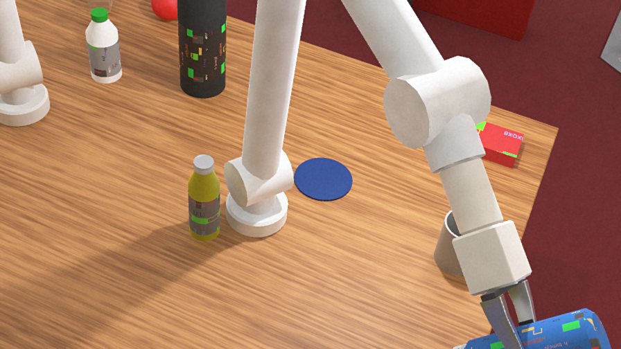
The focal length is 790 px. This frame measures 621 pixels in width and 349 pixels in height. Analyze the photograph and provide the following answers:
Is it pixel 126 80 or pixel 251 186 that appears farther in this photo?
pixel 126 80

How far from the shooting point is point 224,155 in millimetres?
1410

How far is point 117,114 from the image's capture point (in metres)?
1.46

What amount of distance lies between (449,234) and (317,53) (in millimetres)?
583

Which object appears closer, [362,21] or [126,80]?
[362,21]

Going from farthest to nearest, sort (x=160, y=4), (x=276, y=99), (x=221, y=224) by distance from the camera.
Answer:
(x=160, y=4) > (x=221, y=224) > (x=276, y=99)

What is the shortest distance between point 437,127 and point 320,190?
579 mm

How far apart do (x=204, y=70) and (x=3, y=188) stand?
1.345ft

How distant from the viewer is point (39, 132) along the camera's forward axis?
55.49 inches

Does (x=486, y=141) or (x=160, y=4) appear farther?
(x=160, y=4)

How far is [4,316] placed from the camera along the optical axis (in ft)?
3.74

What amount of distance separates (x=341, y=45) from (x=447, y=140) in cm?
199.0

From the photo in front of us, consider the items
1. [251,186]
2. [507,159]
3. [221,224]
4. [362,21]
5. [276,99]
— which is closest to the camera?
[362,21]

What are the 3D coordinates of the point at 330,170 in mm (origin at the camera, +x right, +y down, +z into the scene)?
(35, -7, 1401)

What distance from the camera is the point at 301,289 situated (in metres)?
1.22

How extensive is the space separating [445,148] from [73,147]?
2.645ft

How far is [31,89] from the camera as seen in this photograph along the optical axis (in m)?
1.41

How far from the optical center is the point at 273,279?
48.37 inches

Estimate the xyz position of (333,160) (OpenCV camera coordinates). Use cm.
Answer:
(4.2, -2.6, 142.0)

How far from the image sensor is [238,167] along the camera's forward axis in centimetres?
120.6

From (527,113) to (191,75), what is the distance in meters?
1.45

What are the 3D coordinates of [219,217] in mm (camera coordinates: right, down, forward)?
(-145, 68, 1258)

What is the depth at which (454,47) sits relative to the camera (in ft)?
9.19
